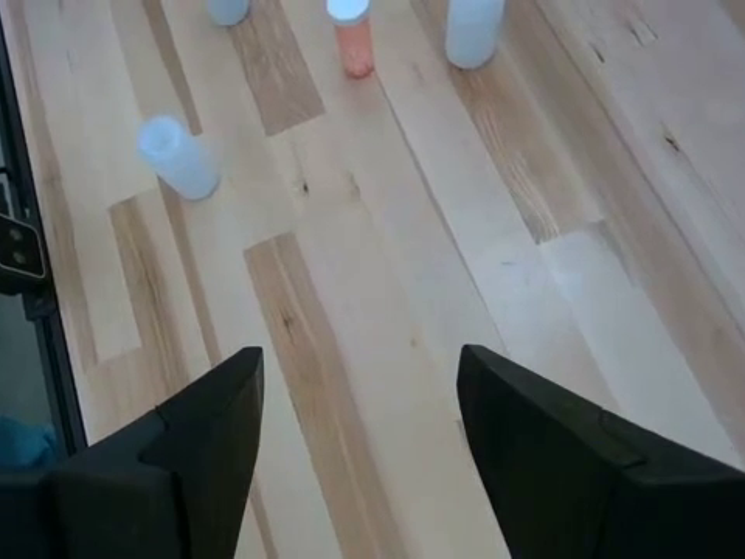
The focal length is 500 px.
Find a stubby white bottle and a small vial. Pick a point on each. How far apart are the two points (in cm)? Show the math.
Stubby white bottle: at (477, 30), depth ≈ 31.4 cm
Small vial: at (180, 162), depth ≈ 31.8 cm
Difference across the image ≈ 20.4 cm
Depth difference = 31.8 - 31.4 = 0.4 cm
Distance = √(difference across the image² + depth difference²) = √(20.4² + 0.4²) = 20.4 cm
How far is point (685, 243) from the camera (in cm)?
29.3
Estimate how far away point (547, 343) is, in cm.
29.4
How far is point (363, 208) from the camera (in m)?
0.34
